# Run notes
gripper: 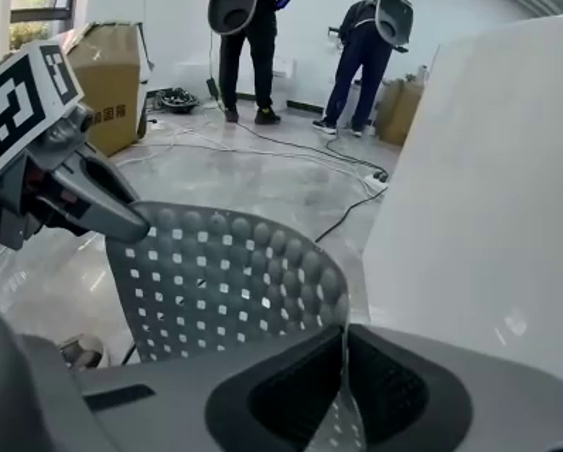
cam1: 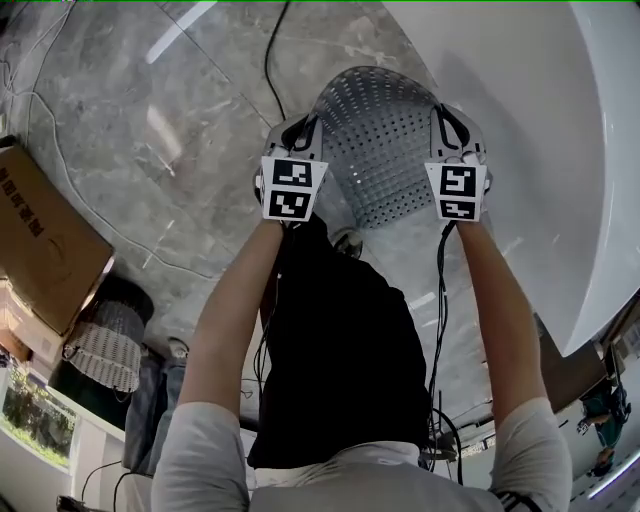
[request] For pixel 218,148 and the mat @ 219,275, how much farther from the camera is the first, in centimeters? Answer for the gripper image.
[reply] 95.6 cm
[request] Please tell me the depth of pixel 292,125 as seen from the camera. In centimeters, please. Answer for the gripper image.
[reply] 178.4 cm
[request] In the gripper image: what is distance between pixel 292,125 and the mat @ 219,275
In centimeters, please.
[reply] 183.2 cm
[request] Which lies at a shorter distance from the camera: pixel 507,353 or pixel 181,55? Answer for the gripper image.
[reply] Pixel 507,353
